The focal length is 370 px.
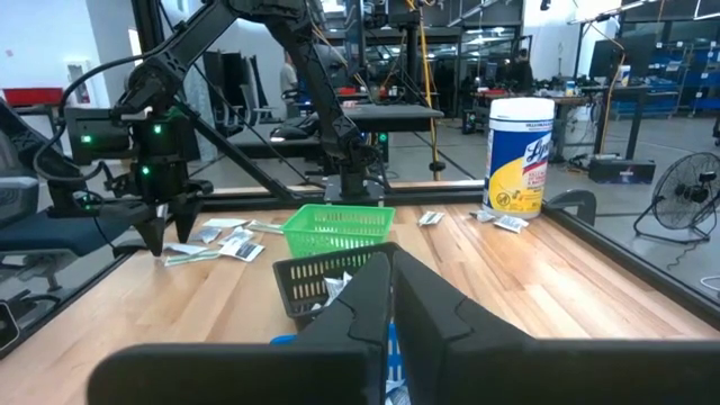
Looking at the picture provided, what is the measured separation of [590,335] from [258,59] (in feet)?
13.625

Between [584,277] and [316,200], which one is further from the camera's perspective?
[316,200]

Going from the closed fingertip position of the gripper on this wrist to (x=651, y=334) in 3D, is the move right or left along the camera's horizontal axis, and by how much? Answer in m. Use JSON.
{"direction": "right", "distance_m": 0.283}

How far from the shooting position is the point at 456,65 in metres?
4.280

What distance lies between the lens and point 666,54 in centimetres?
418.6

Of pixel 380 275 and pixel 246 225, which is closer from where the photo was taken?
pixel 380 275

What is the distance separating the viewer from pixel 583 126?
3.933m

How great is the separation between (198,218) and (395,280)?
0.725 meters

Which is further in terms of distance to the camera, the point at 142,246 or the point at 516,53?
the point at 516,53

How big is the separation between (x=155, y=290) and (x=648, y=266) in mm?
637

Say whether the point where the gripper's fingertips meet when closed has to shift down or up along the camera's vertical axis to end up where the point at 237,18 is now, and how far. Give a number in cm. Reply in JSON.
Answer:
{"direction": "up", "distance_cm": 30.1}

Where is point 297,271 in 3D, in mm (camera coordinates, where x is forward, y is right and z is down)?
(408, -68, 76)

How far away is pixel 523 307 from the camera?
16.18 inches

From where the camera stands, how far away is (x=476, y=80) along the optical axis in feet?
14.106

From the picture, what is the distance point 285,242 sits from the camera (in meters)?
0.606

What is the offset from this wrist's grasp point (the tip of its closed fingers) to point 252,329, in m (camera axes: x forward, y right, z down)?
(0.279, -0.124, 0.115)

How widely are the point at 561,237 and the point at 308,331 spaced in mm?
627

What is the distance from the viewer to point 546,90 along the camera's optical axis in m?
3.731

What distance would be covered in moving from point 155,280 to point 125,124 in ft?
0.714

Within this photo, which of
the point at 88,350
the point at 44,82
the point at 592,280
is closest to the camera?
the point at 88,350

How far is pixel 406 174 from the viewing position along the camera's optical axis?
110.72 inches

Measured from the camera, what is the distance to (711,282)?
1.646 m

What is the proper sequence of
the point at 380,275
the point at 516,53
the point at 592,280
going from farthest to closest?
1. the point at 516,53
2. the point at 592,280
3. the point at 380,275

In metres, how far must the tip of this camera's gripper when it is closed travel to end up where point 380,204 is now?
0.652

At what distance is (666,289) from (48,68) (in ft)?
16.267

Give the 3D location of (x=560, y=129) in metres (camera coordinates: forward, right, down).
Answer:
(3.795, 2.119, -0.776)

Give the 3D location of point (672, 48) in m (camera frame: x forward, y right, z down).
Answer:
(4.164, 3.619, -1.789)
